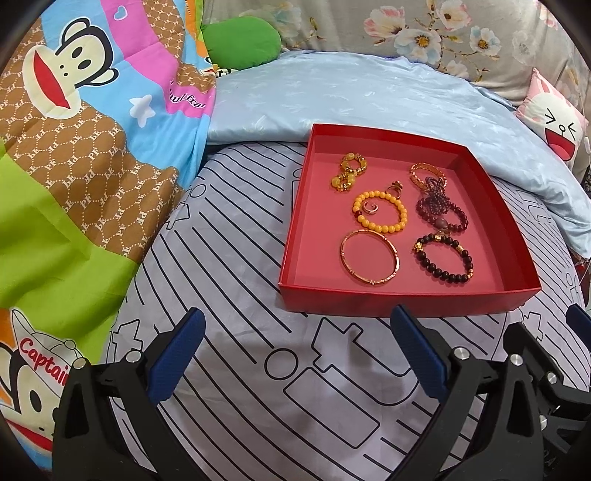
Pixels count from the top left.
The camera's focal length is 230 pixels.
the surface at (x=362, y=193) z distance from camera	0.265 m.
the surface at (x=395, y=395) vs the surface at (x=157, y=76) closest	The surface at (x=395, y=395).
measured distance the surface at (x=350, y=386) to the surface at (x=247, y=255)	0.152 m.
